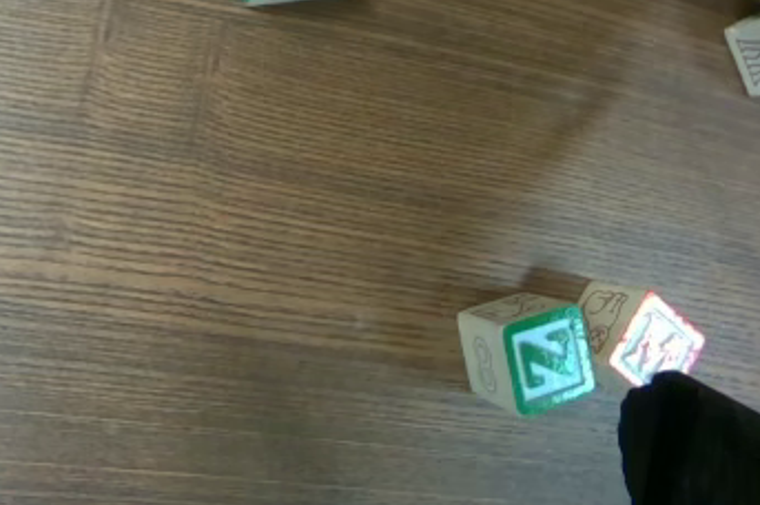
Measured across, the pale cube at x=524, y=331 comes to 3.9 cm.
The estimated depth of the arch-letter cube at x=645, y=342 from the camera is 23.9 cm.
